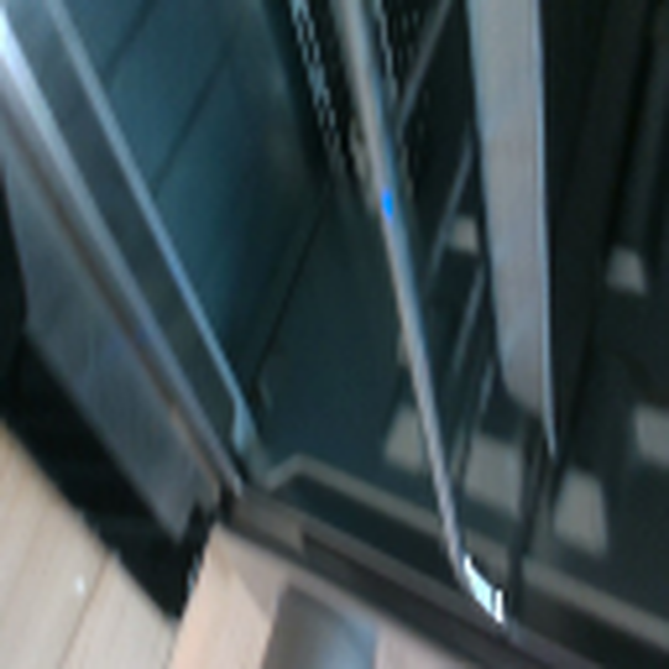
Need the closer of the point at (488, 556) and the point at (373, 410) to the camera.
the point at (488, 556)
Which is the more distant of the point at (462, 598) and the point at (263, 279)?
The point at (263, 279), by depth.
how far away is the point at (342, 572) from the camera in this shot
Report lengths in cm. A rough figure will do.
About 17 cm.
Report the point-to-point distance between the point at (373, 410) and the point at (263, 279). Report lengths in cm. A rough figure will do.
5 cm
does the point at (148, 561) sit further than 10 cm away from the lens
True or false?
True
